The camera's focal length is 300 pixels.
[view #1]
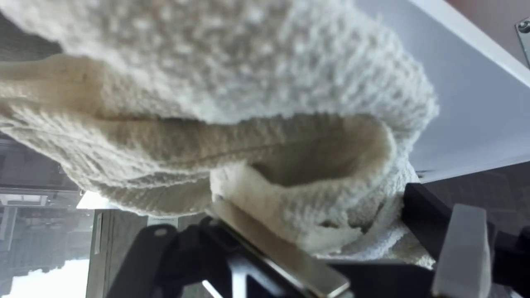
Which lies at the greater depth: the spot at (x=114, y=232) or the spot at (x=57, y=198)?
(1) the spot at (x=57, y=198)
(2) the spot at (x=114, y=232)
1
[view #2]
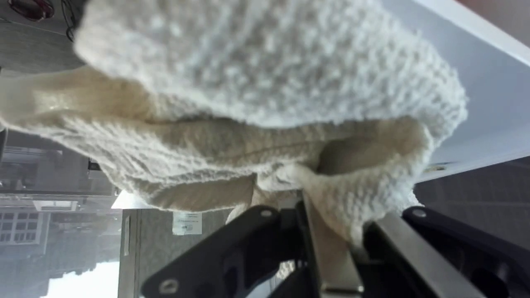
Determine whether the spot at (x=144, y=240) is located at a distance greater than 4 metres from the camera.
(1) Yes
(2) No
2
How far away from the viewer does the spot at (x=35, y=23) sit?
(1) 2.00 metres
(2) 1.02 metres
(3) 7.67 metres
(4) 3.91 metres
1
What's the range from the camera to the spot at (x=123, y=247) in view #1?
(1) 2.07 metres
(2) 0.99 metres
1
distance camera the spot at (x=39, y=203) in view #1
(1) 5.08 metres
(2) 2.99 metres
2
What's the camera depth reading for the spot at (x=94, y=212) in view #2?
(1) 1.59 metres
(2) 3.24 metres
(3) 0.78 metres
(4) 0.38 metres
2
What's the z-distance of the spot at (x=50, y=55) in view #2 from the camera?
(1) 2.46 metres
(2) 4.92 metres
1
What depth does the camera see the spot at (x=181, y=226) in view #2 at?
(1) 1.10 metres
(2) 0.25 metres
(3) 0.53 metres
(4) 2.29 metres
4
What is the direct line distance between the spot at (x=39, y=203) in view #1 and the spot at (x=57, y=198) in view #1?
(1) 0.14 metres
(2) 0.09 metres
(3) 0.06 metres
1
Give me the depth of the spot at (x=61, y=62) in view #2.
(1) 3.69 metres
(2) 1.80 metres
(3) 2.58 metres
3
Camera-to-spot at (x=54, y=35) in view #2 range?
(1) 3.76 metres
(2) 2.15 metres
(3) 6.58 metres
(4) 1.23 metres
2
